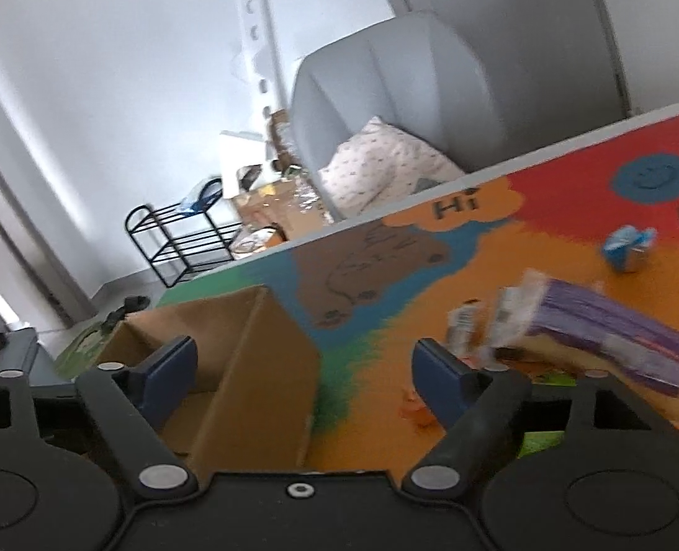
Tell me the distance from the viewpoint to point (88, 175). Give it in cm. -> 240 cm
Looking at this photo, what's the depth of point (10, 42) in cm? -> 191 cm
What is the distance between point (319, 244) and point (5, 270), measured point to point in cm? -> 311 cm
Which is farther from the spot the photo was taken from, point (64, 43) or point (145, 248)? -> Point (145, 248)
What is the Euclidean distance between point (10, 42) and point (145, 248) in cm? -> 153 cm
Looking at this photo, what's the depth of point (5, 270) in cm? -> 266 cm
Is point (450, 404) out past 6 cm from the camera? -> Yes
